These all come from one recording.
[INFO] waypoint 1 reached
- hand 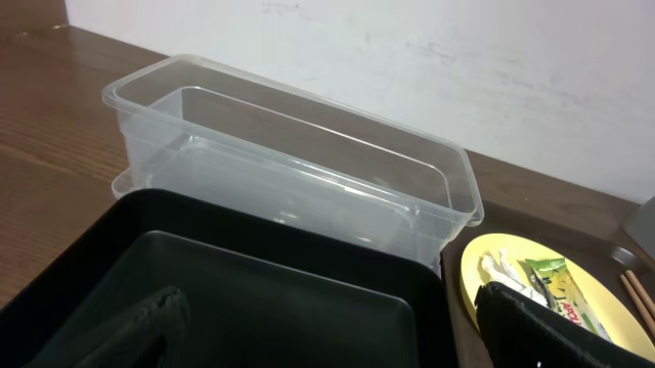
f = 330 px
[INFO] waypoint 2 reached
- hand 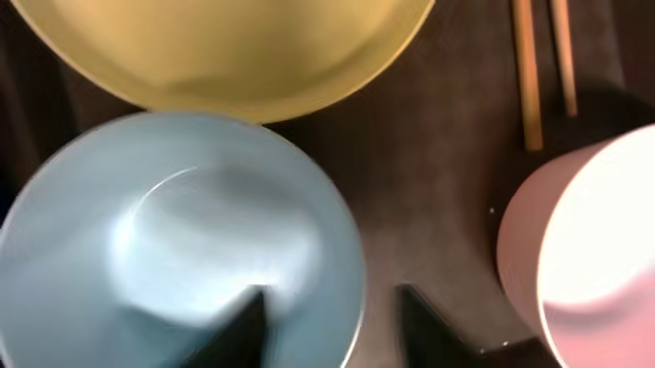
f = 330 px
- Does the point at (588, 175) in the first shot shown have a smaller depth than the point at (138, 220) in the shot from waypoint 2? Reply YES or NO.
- NO
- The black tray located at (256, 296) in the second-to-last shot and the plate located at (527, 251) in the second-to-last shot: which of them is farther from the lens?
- the plate
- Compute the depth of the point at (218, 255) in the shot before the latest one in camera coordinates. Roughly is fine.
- 0.28 metres
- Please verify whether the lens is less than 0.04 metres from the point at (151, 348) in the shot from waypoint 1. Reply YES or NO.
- NO
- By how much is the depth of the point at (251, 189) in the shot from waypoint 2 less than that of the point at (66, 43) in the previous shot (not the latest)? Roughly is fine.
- 0.38 metres
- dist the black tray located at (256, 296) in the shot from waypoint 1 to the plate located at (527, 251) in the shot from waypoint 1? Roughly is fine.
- 0.31 metres
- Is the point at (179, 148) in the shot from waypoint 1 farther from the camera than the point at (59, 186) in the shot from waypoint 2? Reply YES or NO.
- YES
